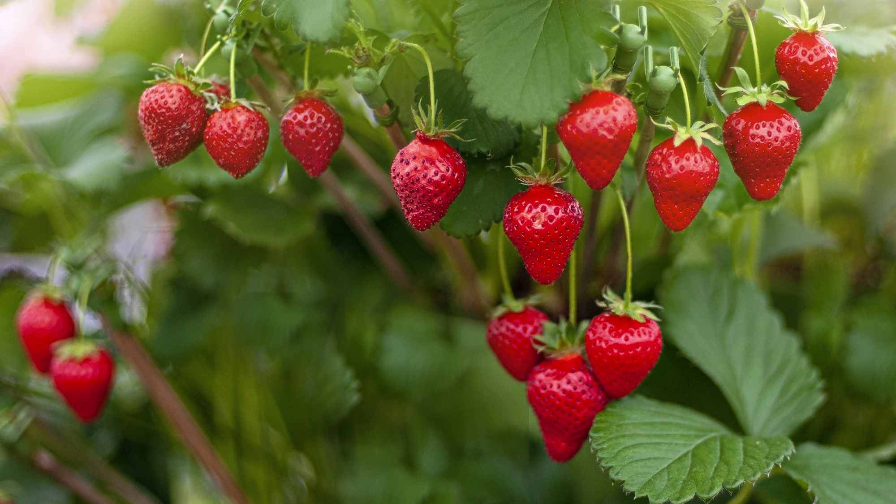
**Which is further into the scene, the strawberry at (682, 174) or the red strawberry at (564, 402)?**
the red strawberry

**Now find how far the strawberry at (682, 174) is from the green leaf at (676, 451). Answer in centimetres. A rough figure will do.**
about 9 cm

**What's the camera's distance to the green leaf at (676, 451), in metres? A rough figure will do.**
about 0.25 m

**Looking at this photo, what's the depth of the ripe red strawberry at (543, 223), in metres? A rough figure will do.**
about 0.23 m

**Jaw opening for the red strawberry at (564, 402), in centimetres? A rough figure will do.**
about 3 cm

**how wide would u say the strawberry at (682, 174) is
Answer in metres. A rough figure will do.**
about 0.02 m

